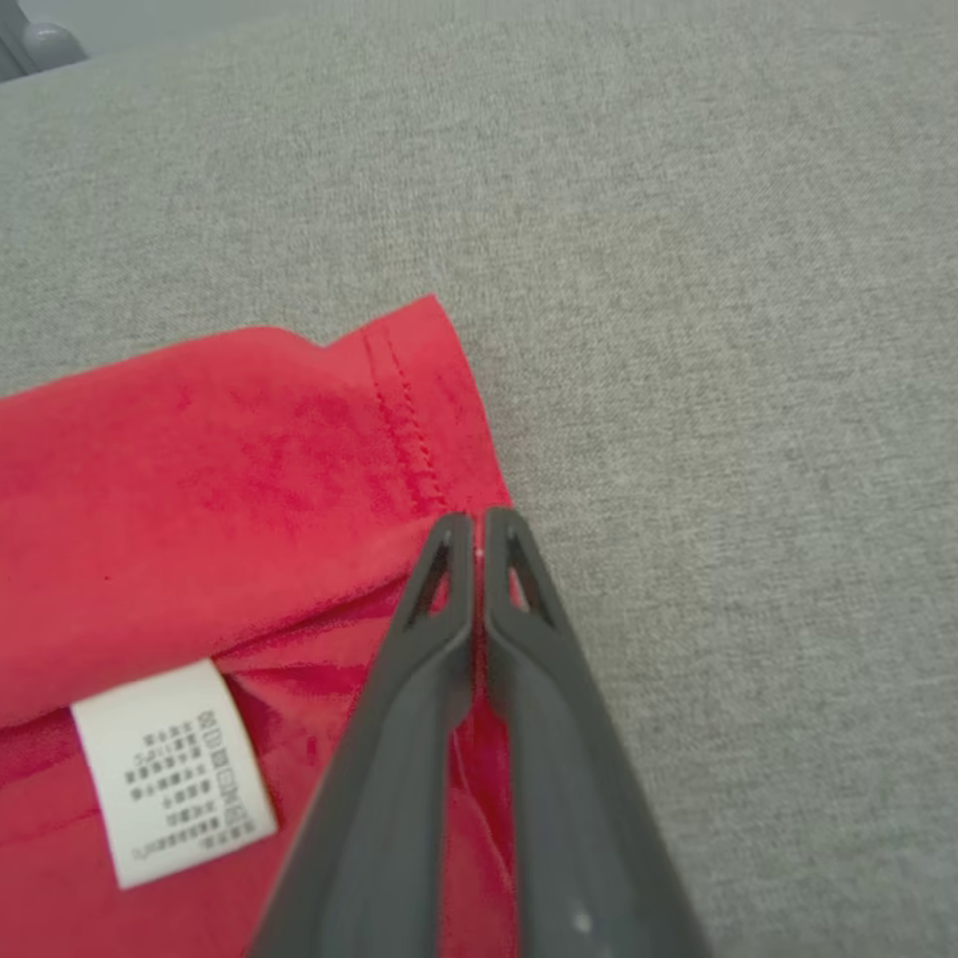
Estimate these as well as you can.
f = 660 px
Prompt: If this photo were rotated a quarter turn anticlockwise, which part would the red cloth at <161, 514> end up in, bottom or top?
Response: bottom

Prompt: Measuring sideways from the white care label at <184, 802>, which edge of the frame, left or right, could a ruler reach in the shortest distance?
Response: left

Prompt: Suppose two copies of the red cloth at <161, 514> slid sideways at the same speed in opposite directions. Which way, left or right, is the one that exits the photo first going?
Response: left

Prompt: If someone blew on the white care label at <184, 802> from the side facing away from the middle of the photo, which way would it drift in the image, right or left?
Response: right

